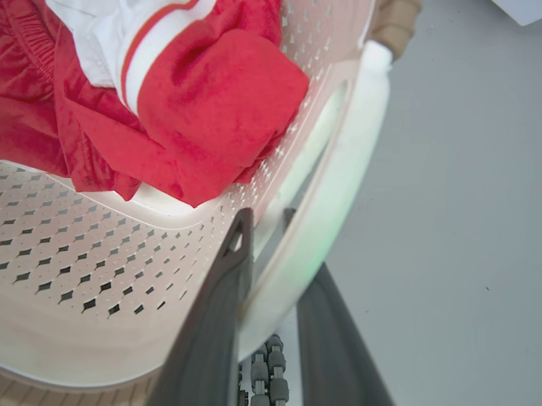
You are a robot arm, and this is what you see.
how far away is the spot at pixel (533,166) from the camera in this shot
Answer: 16.3 inches
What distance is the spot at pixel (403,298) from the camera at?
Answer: 16.6 inches
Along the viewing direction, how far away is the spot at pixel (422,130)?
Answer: 15.7 inches
